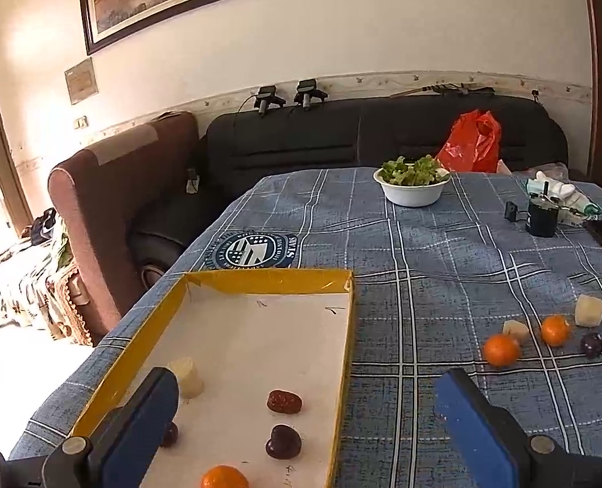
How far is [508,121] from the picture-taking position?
4.485 feet

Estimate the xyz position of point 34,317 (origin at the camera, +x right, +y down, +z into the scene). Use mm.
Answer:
(-1603, 398, 1618)

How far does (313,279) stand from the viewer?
42.8 cm

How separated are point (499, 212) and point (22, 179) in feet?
11.90

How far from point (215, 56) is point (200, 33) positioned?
0.614 ft

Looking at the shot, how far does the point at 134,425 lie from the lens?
7.3cm

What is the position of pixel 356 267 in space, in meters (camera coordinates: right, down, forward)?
(0.077, 0.033, 0.482)

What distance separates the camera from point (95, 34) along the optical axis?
5.853ft

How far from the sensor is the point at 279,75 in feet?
5.79

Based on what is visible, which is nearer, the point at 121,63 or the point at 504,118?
the point at 504,118

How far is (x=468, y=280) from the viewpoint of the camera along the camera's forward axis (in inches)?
16.57

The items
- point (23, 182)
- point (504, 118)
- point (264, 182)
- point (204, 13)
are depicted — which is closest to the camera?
point (264, 182)

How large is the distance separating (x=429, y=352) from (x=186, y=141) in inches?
71.98

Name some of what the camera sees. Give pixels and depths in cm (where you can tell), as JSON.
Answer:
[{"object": "yellow-rimmed tray", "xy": [343, 334]}, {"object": "pale fruit chunk", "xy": [188, 378], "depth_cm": 30.6}, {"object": "dark plum", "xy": [283, 441], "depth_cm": 24.0}, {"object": "red date", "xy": [283, 402], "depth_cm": 28.3}]

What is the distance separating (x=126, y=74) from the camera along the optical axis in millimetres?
1917

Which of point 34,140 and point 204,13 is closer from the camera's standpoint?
point 204,13

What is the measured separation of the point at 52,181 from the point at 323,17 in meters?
1.51

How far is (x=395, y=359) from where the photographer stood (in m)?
0.33
